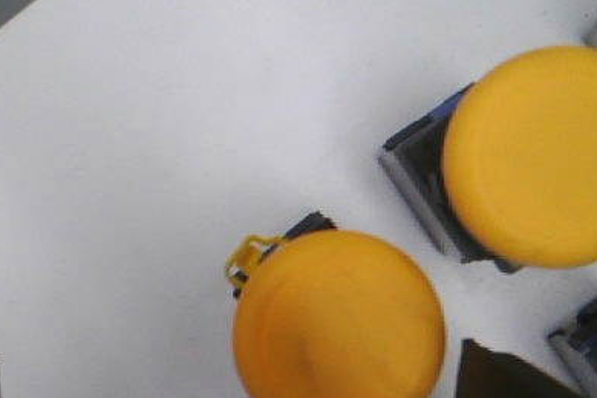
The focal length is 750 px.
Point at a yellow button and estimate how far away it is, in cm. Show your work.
Position in the image: (559, 143)
Edges: (557, 48), (557, 267)
Span in pixels = 267 - 48 = 219 px
Physical span ≈ 3.8 cm
Distance from the camera = focal length · physical span / span in pixels = 750 · 3.8 / 219 = 13.0 cm
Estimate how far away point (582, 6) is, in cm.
20.2
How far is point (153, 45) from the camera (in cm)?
20.9
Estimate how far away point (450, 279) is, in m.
0.206
